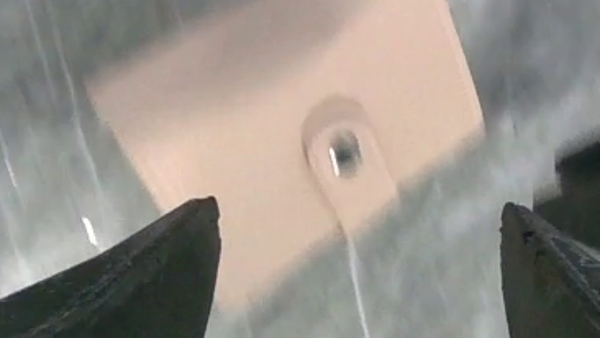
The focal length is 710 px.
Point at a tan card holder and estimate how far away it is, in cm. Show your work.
Location: (304, 104)
Endpoints: (156, 202), (450, 17)
Apparent span = sqrt((450 - 156)^2 + (202 - 17)^2) = 347 px
Real span: about 10.9 cm
Distance = focal length * real span / apparent span = 710 * 10.9 / 347 = 22.3 cm
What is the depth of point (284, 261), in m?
0.23
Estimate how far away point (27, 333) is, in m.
0.08
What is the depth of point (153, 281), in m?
0.11
